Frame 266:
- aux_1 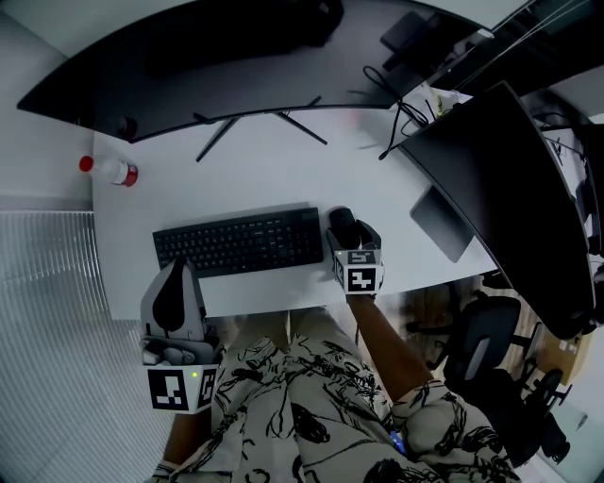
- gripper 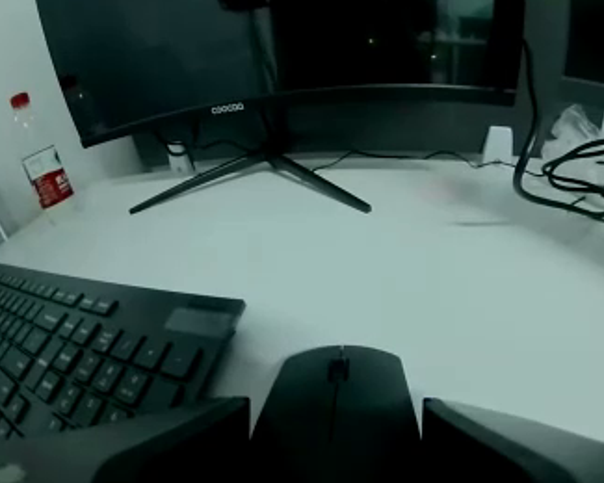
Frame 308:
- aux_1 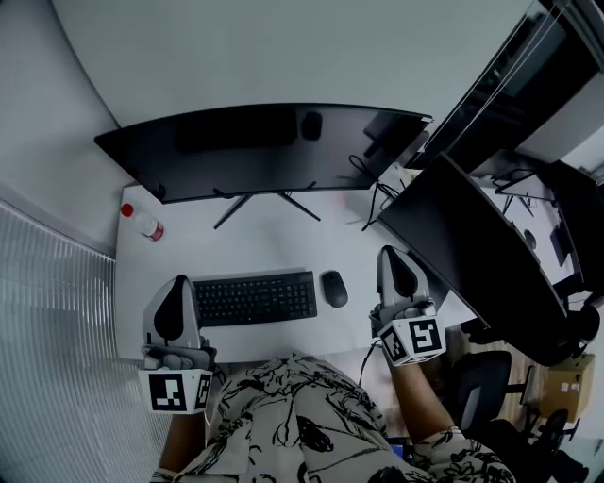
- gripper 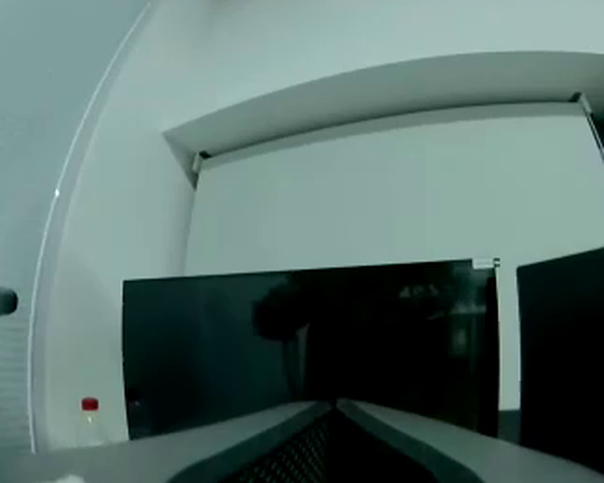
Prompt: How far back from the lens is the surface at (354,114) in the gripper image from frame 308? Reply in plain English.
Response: In camera coordinates, the surface at (354,114) in the gripper image from frame 308 has a depth of 789 mm.

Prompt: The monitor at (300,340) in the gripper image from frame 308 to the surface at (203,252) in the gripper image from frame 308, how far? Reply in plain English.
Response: Measured point to point, the monitor at (300,340) in the gripper image from frame 308 and the surface at (203,252) in the gripper image from frame 308 are 640 mm apart.

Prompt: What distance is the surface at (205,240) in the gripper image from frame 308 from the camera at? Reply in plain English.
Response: In camera coordinates, the surface at (205,240) in the gripper image from frame 308 has a depth of 888 mm.

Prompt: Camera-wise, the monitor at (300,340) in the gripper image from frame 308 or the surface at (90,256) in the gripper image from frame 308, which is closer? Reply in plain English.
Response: The monitor at (300,340) in the gripper image from frame 308 and the surface at (90,256) in the gripper image from frame 308 differ in depth, and the closer of them is the monitor at (300,340) in the gripper image from frame 308.

